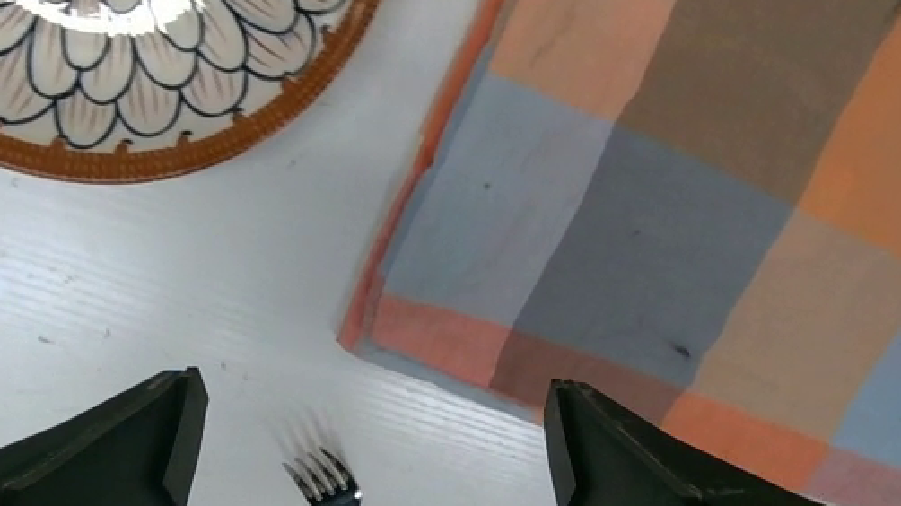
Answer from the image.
<question>If you push the plate at (69,27) toward the centre of the photo, on which side of it are you, right or left?</question>
<answer>left</answer>
<question>Would you need to subtract from the cloth at (688,200)'s x-coordinate to reach the centre's x?</question>
<answer>yes</answer>
